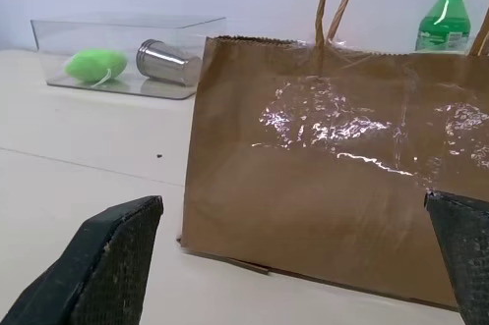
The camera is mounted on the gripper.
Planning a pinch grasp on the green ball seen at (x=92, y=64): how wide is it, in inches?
1.9in
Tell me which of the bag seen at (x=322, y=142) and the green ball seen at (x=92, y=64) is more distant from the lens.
The green ball
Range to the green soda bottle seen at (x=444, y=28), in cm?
50.0cm
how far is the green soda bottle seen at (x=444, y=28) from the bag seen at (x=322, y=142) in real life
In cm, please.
37.9cm
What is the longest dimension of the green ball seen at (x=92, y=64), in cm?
9.3cm
